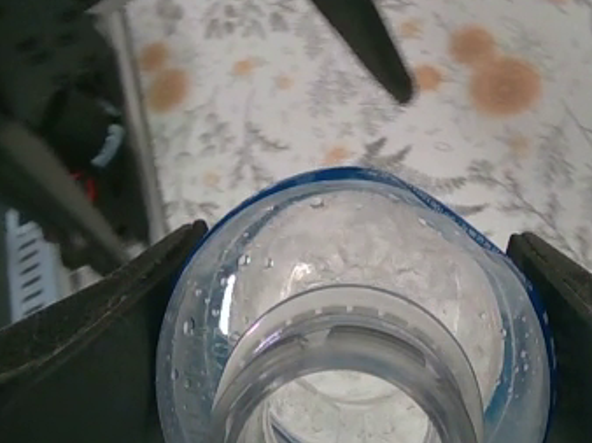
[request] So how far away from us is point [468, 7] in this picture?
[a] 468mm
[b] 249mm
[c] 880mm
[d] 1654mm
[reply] a
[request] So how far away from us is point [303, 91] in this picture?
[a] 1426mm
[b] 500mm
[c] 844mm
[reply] b
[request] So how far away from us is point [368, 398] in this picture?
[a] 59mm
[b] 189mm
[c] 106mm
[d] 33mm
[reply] c
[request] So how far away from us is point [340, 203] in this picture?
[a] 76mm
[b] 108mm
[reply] b
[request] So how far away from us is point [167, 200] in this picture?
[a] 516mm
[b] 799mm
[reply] a
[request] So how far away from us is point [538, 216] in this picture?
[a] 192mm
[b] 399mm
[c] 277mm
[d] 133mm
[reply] b
